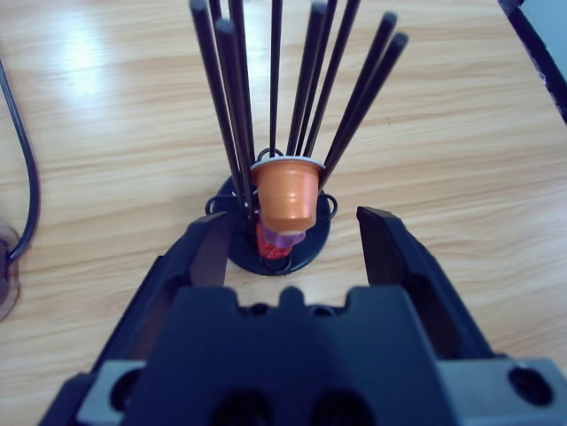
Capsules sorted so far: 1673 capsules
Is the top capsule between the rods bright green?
No, it's orange.

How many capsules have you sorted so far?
You have sorted 1673 capsules so far.

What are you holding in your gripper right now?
Nothing; your gripper is open and empty.

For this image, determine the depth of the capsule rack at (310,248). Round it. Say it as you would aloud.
twenty-four centimetres

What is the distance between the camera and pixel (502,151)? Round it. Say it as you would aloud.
thirty-one centimetres

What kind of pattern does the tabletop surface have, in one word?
Woodgrain

